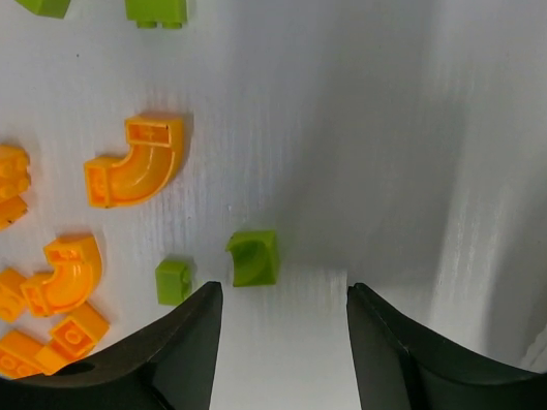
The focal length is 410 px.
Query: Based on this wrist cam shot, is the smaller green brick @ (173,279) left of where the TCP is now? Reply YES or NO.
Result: YES
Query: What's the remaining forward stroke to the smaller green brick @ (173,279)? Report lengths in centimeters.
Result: 0.6 cm
